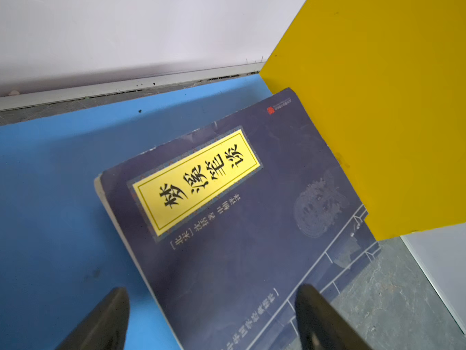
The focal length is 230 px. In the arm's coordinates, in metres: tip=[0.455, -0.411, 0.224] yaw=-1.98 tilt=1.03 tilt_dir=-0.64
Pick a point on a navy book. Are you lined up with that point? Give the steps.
Navy book: at (235, 208)
Spot straight below the gripper: (183, 300)
Offset right in the image ≈ 0.032 m
Offset up in the image ≈ 0.050 m
Image right, in the arm's axes = (cos(yaw), sin(yaw)) = (cos(-1.98), sin(-1.98)) = (-0.398, -0.917)
Image up, in the arm's axes = (-sin(yaw), cos(yaw)) = (0.917, -0.398)
Move = offset right × image right + offset up × image up = 0.032 × (-0.398, -0.917) + 0.050 × (0.917, -0.398) = (0.033, -0.049) m
Goal = tip + move = (0.455, -0.411) + (0.033, -0.049) = (0.488, -0.460) m
Length of the move = √(0.033² + (-0.049)²) = 0.059 m
Lined up (within 0.02 m)? 0.059 ≥ 0.02, so no
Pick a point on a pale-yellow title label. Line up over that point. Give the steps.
Pale-yellow title label: at (174, 191)
Spot straight below the gripper: (183, 300)
Offset right in the image ≈ -0.011 m
Offset up in the image ≈ 0.053 m
Image right, in the arm's axes = (cos(yaw), sin(yaw)) = (cos(-1.98), sin(-1.98)) = (-0.398, -0.917)
Image up, in the arm's axes = (-sin(yaw), cos(yaw)) = (0.917, -0.398)
Move = offset right × image right + offset up × image up = -0.011 × (-0.398, -0.917) + 0.053 × (0.917, -0.398) = (0.053, -0.011) m
Goal = tip + move = (0.455, -0.411) + (0.053, -0.011) = (0.508, -0.422) m
Length of the move = √(0.053² + (-0.011)²) = 0.054 m
Lined up to begin with (within 0.02 m)? 0.054 ≥ 0.02, so no
